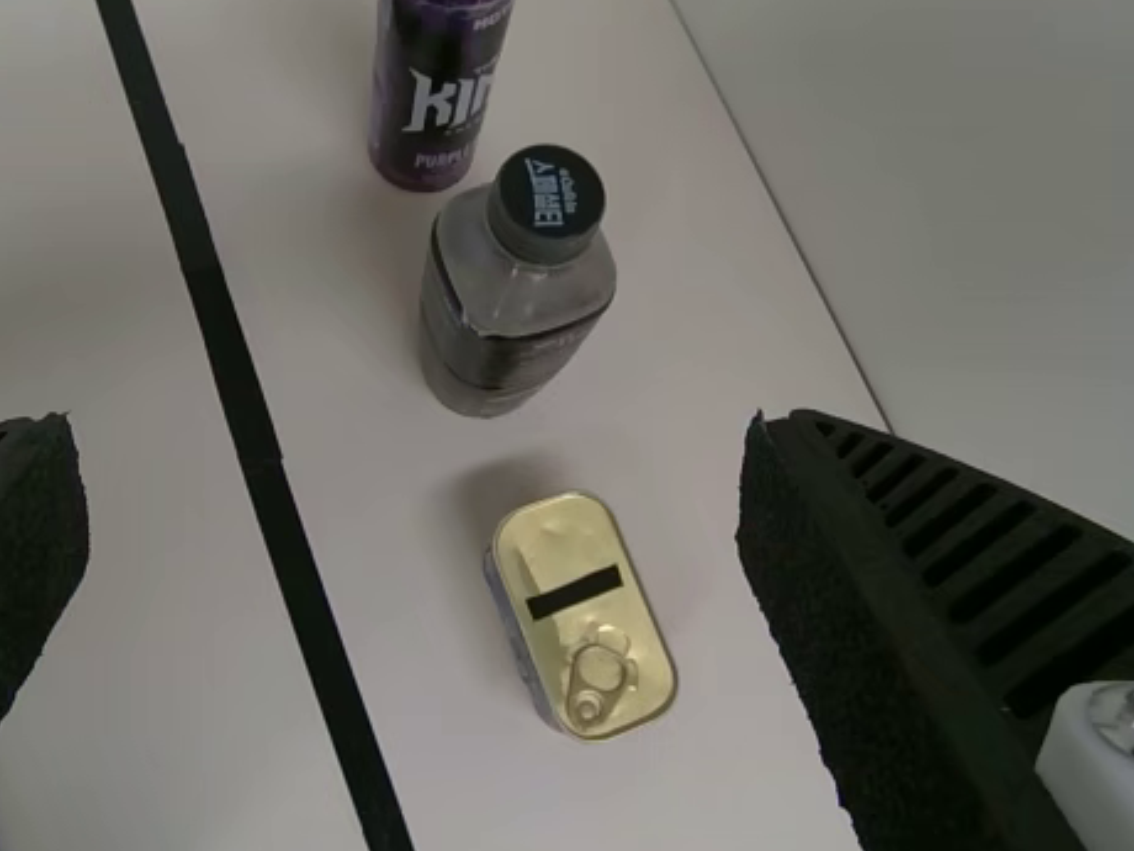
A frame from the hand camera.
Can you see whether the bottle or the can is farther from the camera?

the can

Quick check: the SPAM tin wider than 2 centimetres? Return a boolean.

true

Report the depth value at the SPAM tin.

approximately 41.6 centimetres

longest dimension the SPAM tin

approximately 9.9 centimetres

